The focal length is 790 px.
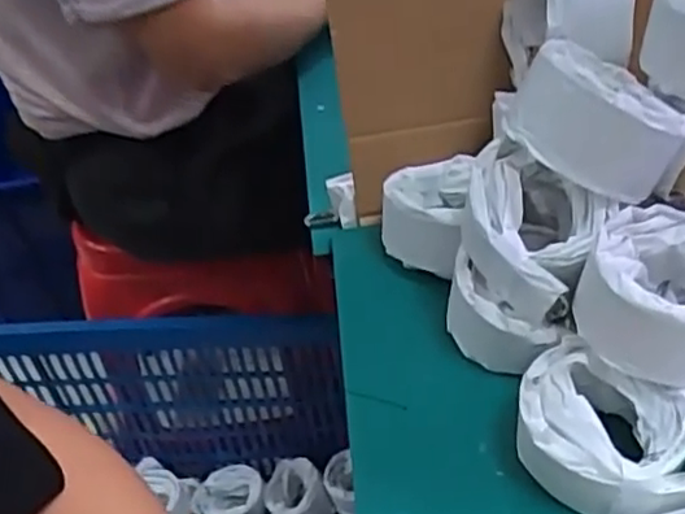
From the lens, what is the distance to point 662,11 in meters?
0.47

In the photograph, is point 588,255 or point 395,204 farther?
point 395,204

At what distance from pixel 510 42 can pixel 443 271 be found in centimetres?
17.9

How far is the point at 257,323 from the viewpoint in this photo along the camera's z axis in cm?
104.2

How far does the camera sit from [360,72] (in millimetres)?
901

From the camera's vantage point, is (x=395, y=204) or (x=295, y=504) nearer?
(x=395, y=204)

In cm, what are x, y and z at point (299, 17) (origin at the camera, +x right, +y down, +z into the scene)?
(-3.9, -22.9, 80.9)

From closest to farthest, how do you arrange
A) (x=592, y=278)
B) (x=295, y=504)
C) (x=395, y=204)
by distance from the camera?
(x=592, y=278), (x=395, y=204), (x=295, y=504)

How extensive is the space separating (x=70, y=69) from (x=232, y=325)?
13.87 inches

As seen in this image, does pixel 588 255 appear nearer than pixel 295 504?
Yes

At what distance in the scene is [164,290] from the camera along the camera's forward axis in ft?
3.77

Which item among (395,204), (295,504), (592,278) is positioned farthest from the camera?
(295,504)

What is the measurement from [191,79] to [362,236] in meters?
0.34

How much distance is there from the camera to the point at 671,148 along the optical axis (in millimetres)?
465

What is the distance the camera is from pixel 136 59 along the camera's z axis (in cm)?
85.6

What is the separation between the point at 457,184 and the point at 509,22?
11.9 centimetres

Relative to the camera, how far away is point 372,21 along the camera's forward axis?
776mm

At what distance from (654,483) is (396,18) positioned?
20.10 inches

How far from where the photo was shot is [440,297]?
1.807 ft

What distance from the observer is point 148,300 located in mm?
1164

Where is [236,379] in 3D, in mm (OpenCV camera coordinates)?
(-147, 176, 1125)

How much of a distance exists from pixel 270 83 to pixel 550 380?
0.56m

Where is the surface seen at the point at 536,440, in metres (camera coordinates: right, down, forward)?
(0.103, 0.098, 0.406)
